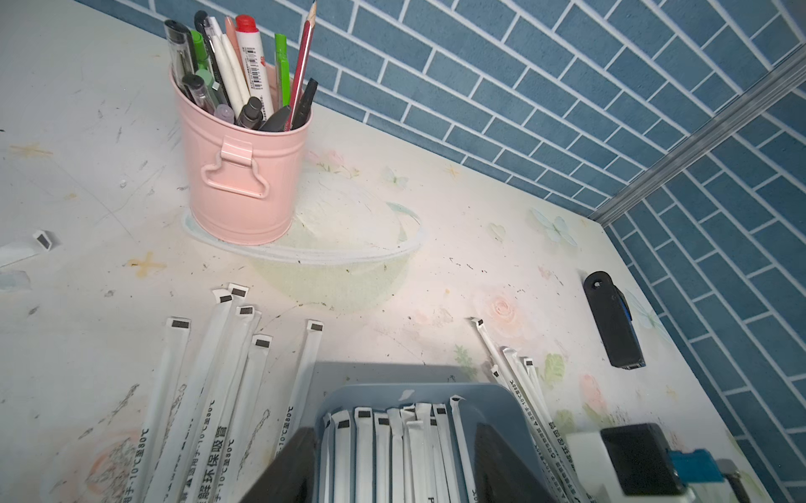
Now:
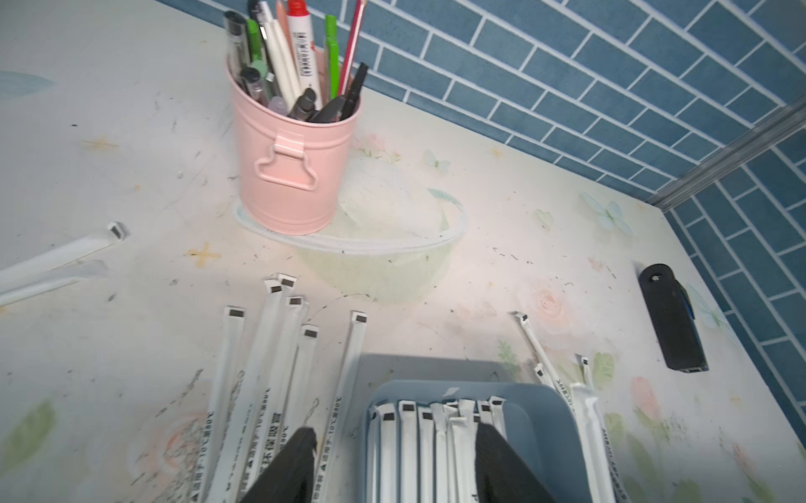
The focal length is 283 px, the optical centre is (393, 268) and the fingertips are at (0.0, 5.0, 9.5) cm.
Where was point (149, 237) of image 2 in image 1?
[83, 246]
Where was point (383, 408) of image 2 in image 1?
[337, 416]
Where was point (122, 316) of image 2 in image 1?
[46, 330]
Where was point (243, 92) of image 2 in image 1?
[187, 99]
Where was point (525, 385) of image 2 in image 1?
[482, 385]
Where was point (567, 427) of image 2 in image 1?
[520, 426]
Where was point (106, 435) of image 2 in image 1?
[16, 462]
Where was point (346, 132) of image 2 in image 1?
[297, 142]
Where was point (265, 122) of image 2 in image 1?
[210, 129]
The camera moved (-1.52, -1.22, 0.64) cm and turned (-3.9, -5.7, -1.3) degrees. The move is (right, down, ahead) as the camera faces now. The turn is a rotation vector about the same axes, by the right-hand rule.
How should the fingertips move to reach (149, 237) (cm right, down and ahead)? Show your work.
Match in image 1: (83, 246)
Lens distortion: small
Corrected for the turn = (83, 246) rotated by (3.9, 5.7, 1.3) degrees = (138, 223)
Disparity in y = 223 - 237 = -14 px
Pixels from centre = 223 - 268 = -45 px
Depth = (focal length × move down - pixels from centre × move ahead) / disparity = (283 × (-1.22) - (-45) × 0.64) / (-14) = (-345.26 - (-28.8)) / (-14) = -316.46 / (-14) = 22.6 cm
Right of the camera = (x - centre x) × depth / focal length = (149 - 393) × 22.6 / 283 = -19.5 cm
Down from the camera = (y - centre y) × depth / focal length = (237 - 268) × 22.6 / 283 = -2.5 cm
Offset = (right, down, depth) - fingertips = (-19.5, -2.5, 22.6) - (0.0, 5.0, 9.5) = (-19.5, -7.5, 13.1) cm
Between the fingers? no
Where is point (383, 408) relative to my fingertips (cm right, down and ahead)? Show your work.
Match in image 1: (337, 416)
Lens distortion: small
Corrected for the turn = (337, 416) rotated by (3.9, 5.7, 1.3) degrees = (364, 389)
Disparity in x = 364 - 383 = -19 px
Pixels from centre = 364 - 393 = -29 px
Depth = (focal length × move right - pixels from centre × move ahead) / disparity = (283 × (-1.52) - (-29) × 0.64) / (-19) = (-430.16 - (-18.56)) / (-19) = -411.6 / (-19) = 21.7 cm
Right of the camera ≈ -0.8 cm
Down from the camera ≈ 10.0 cm
Offset = (right, down, depth) - fingertips = (-0.8, 10.0, 21.7) - (0.0, 5.0, 9.5) = (-0.8, 5.0, 12.2) cm
Between the fingers? no
